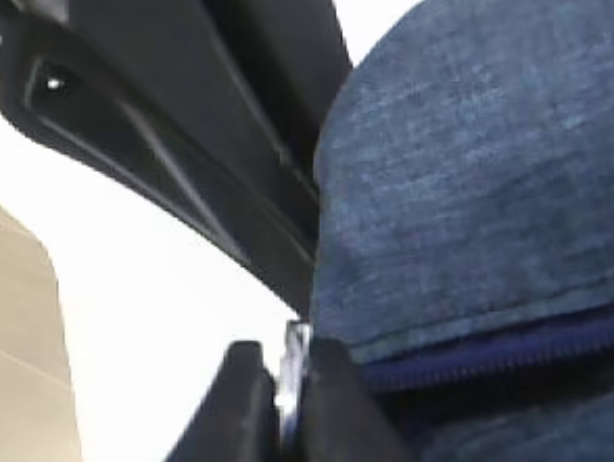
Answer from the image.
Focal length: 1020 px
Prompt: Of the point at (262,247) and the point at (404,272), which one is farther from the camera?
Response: the point at (262,247)

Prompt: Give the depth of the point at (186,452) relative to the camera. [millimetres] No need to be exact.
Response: 92 millimetres

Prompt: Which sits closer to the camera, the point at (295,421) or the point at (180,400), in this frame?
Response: the point at (295,421)

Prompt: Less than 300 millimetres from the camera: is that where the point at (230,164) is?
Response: yes

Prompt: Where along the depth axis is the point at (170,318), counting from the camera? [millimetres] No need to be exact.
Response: 344 millimetres

